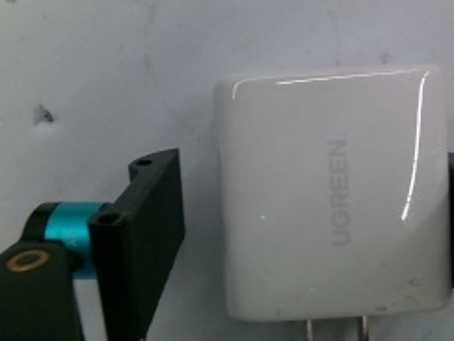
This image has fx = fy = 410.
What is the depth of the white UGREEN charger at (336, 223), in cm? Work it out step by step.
Physical span ≈ 4.9 cm
Edges: (328, 71), (341, 317)
Apparent span = √((341 − 328)² + (317 − 71)²) = 246 px
Distance = focal length × physical span / apparent span = 410 × 4.9 / 246 = 8.2 cm
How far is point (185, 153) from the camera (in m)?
0.105
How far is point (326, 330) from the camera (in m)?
0.106
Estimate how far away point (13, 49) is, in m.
0.104
